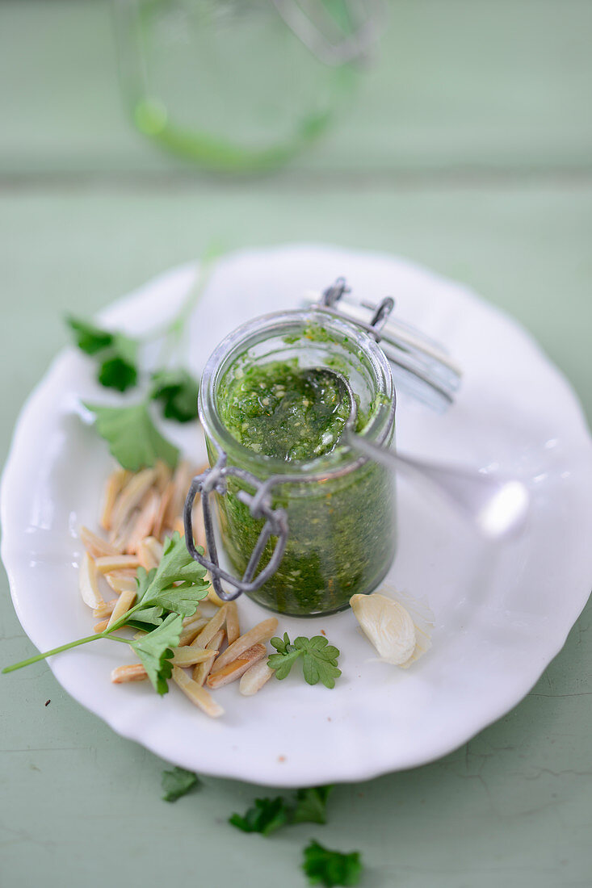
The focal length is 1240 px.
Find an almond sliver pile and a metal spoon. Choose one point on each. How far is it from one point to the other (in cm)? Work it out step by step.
Almond sliver pile: at (143, 547), depth ≈ 38.2 cm
Metal spoon: at (451, 480), depth ≈ 32.5 cm
Offset across the image ≈ 9.1 cm
Depth offset = 38.2 - 32.5 = 5.7 cm
Distance = √(offset across the image² + depth offset²) = √(9.1² + 5.7²) = 10.7 cm
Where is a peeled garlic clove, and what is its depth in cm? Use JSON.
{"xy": [385, 626], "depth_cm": 35.8}
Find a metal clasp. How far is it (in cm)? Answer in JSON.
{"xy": [256, 511], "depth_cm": 32.7}
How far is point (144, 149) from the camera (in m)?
0.536
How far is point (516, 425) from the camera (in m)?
0.407
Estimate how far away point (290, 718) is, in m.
0.344
